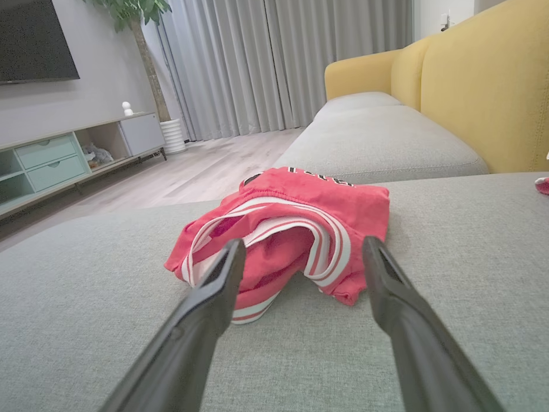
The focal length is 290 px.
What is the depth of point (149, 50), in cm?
321.5
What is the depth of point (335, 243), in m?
0.223
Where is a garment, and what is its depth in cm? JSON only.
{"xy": [303, 216], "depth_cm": 22.3}
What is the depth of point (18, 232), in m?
1.761
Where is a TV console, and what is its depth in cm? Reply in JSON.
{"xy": [7, 177], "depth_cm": 170.6}
